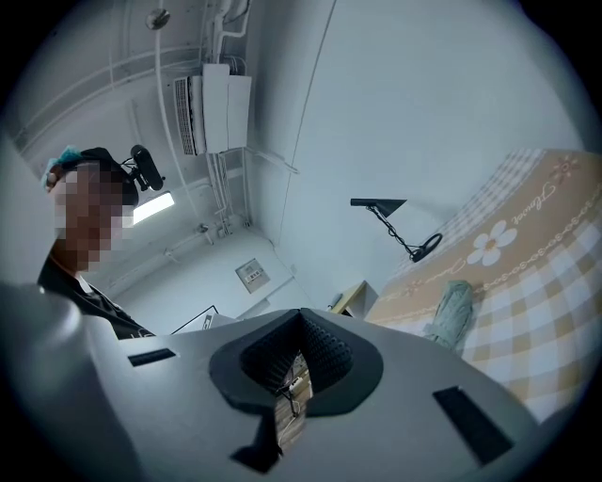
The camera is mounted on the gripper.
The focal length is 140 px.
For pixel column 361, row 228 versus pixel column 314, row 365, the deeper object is pixel column 361, row 228.
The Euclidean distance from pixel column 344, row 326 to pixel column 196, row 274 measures 2.78 m.
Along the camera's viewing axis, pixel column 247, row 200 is 2.41 m out.
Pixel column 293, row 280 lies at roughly 2.53 m from the camera.
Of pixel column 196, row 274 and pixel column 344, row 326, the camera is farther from pixel column 196, row 274.
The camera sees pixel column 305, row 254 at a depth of 2.02 m.
